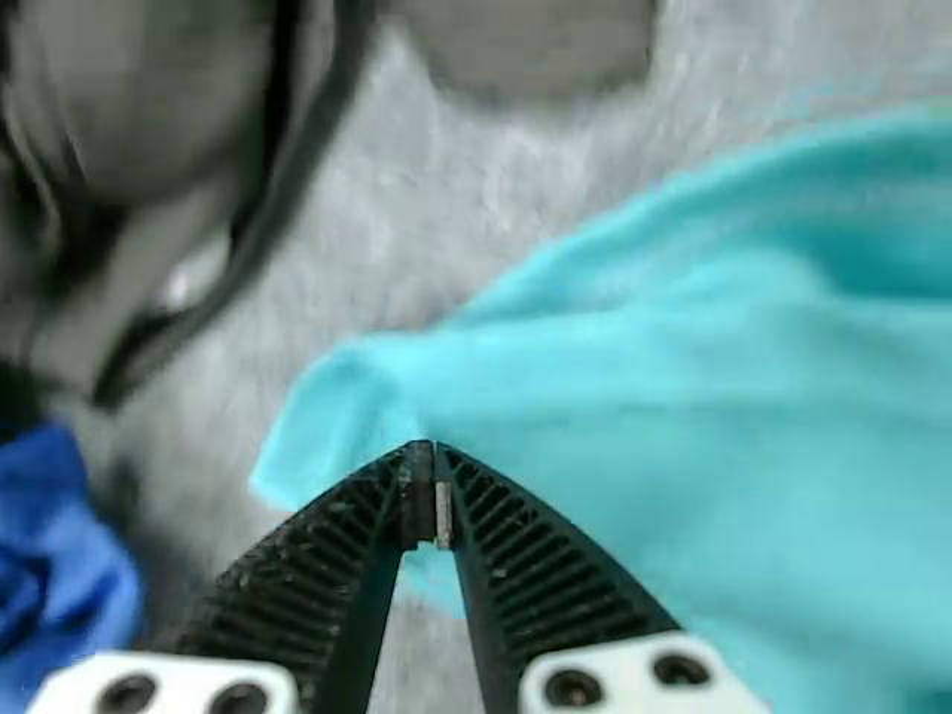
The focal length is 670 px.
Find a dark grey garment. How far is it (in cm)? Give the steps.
Pixel: (503, 51)
Edge pixels: (421, 50), (649, 50)
Size in the image = 649 - 421 = 228 px
Physical size ≈ 4.2 cm
Distance from the camera = focal length * physical size / size in the image = 670 * 4.2 / 228 = 12.3 cm
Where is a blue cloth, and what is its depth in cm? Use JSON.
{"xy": [711, 375], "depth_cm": 13.0}
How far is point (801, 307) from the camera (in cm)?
12.6
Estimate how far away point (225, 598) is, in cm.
8.9
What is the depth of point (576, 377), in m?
0.132
